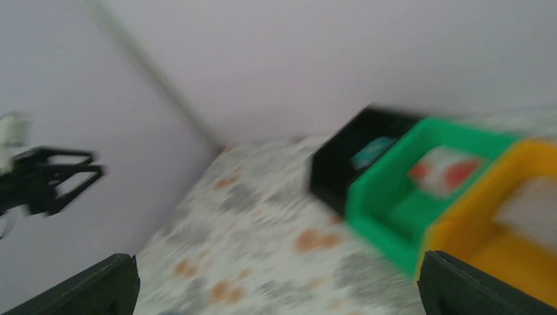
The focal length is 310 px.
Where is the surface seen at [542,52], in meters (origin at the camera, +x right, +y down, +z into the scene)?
(0.324, -0.128, 0.377)

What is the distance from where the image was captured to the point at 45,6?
67.2cm

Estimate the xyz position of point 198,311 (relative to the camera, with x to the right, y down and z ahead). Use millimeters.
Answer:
(-132, 255, 497)

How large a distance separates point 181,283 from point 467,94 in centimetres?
58.6

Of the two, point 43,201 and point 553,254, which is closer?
point 553,254

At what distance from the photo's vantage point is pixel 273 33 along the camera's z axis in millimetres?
553

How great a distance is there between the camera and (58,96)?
0.683 m

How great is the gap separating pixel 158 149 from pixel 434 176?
2.283 ft

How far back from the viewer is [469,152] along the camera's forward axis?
379mm

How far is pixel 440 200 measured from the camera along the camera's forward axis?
399mm

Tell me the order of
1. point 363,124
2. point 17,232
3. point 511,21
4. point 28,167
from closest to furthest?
point 511,21 < point 28,167 < point 363,124 < point 17,232

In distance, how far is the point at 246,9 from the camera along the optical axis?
21.35 inches

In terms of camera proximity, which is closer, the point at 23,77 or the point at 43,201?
the point at 43,201

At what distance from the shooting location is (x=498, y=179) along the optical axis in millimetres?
299

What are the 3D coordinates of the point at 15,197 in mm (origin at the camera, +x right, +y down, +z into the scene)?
(-345, 52, 393)

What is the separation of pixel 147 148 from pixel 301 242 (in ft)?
1.760

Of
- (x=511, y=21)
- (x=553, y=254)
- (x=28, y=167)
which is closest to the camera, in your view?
(x=553, y=254)

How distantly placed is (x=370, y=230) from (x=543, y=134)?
257 mm

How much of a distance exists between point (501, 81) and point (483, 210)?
8.76 inches

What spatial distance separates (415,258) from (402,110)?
0.989 feet

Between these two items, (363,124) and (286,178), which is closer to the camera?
(363,124)

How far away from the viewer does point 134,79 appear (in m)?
0.802

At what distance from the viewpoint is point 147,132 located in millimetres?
820
